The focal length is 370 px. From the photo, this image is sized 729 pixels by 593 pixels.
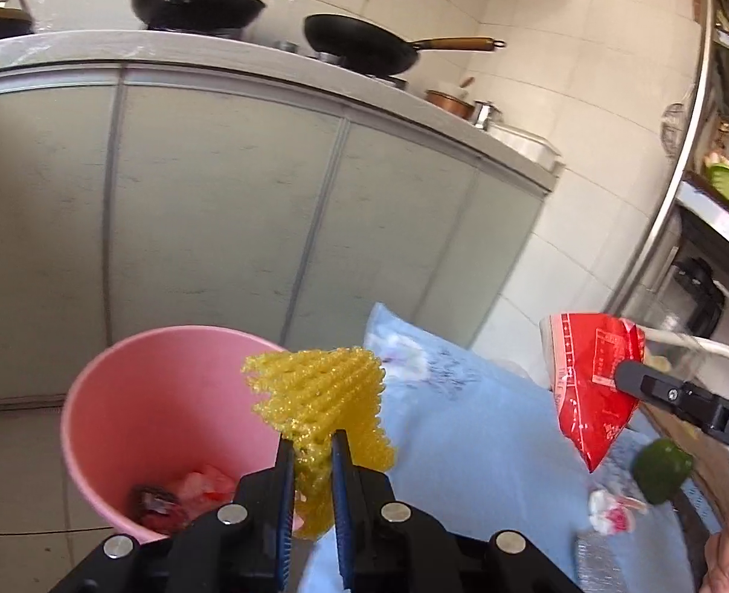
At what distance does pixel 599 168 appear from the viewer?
36.34 inches

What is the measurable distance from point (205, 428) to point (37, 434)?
548 millimetres

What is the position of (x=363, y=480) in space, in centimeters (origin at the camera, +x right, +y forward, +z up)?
(0.1, 9.1, -4.9)

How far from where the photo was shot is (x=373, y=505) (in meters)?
0.080

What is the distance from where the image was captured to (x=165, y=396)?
1.074 feet

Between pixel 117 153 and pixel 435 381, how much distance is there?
0.552 meters

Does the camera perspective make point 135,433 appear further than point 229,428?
No

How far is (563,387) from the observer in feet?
0.571

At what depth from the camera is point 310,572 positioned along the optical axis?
177 millimetres

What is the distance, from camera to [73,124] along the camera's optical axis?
383mm

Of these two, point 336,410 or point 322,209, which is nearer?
point 336,410

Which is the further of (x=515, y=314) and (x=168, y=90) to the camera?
(x=515, y=314)

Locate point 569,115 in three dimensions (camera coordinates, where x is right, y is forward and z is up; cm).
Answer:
(68.1, 97.8, 60.7)

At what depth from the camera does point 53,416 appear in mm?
577

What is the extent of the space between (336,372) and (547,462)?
336 millimetres

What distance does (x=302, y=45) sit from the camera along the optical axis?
0.969m

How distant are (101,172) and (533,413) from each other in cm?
70.0

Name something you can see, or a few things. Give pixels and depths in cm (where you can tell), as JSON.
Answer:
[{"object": "cloth", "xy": [468, 424], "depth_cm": 35.7}, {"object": "small pink-and-white wrapper", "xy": [613, 511], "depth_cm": 27.5}, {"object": "yellow foam net", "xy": [321, 399]}, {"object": "silver scrubber", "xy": [601, 575]}, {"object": "pink bin", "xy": [94, 399], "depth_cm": 23.0}, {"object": "green pepper", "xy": [662, 472]}]
